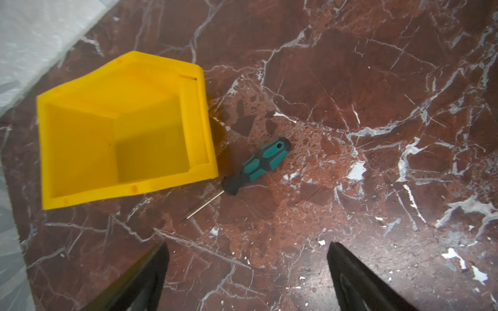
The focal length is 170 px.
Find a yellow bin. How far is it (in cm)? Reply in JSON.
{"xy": [126, 140], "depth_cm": 25.4}
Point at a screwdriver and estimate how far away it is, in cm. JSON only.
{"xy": [268, 157], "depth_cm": 17.8}
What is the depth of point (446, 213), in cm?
16.0
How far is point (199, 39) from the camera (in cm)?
23.3
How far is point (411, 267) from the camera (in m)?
0.165
